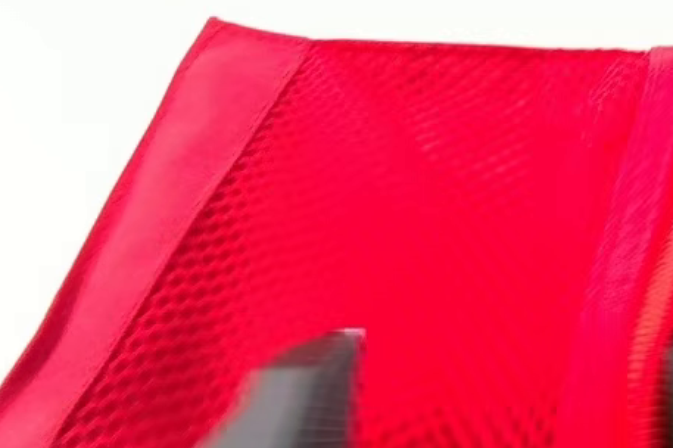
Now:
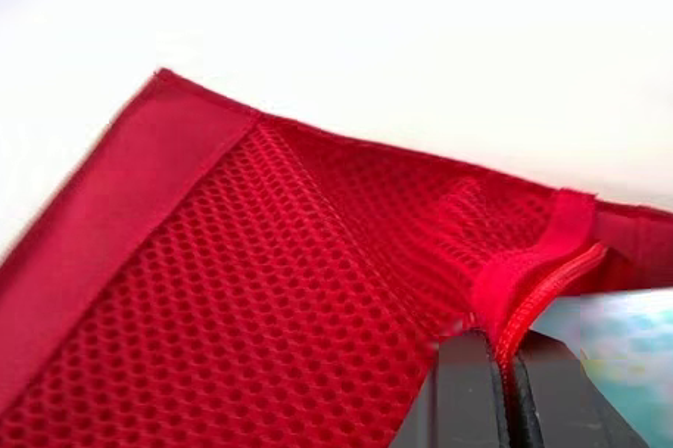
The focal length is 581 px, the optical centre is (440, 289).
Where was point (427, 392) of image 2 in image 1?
on the gripper
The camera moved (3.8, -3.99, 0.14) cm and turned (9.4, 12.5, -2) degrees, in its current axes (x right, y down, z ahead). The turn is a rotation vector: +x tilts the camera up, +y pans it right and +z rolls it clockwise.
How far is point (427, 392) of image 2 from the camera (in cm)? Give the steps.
Match in image 1: it moves with the camera, so can't triangulate
Depth by eye ≈ 7.5 cm
